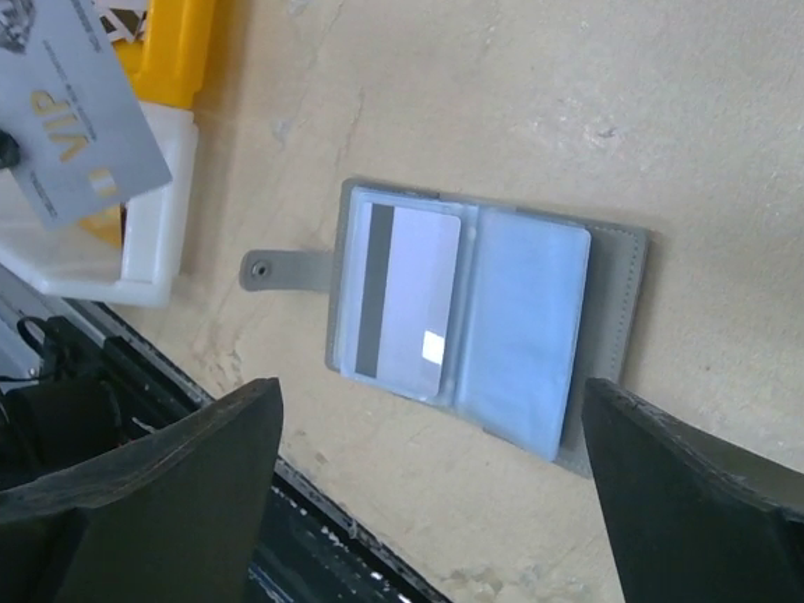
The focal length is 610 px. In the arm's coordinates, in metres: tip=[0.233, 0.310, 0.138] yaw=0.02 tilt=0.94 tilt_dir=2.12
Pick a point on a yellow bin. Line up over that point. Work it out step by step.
Yellow bin: at (165, 59)
Spot straight below the gripper: (601, 343)
Gap right in the image ≈ -0.227 m
Gap up in the image ≈ 0.145 m
Image right, in the arm's axes = (cos(yaw), sin(yaw)) = (cos(0.02), sin(0.02)) = (1.000, 0.020)
Image up, in the arm's axes = (-sin(yaw), cos(yaw)) = (-0.020, 1.000)
Move = gap right × image right + gap up × image up = -0.227 × (1.000, 0.020) + 0.145 × (-0.020, 1.000) = (-0.230, 0.140) m
New position = tip + move = (0.233, 0.310) + (-0.230, 0.140) = (0.003, 0.450) m
Distance to move = √((-0.230)² + 0.140²) = 0.269 m
Lined up to begin with (within 0.02 m)? 0.269 ≥ 0.02, so no
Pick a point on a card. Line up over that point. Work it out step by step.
Card: at (20, 41)
Spot straight below the gripper: (601, 343)
Gap right in the image ≈ -0.164 m
Gap up in the image ≈ 0.112 m
Image right, in the arm's axes = (cos(yaw), sin(yaw)) = (cos(0.02), sin(0.02)) = (1.000, 0.020)
Image up, in the arm's axes = (-sin(yaw), cos(yaw)) = (-0.020, 1.000)
Move = gap right × image right + gap up × image up = -0.164 × (1.000, 0.020) + 0.112 × (-0.020, 1.000) = (-0.166, 0.109) m
New position = tip + move = (0.233, 0.310) + (-0.166, 0.109) = (0.067, 0.419) m
Distance to move = √((-0.166)² + 0.109²) = 0.199 m
Lined up to begin with (within 0.02 m)? 0.199 ≥ 0.02, so no
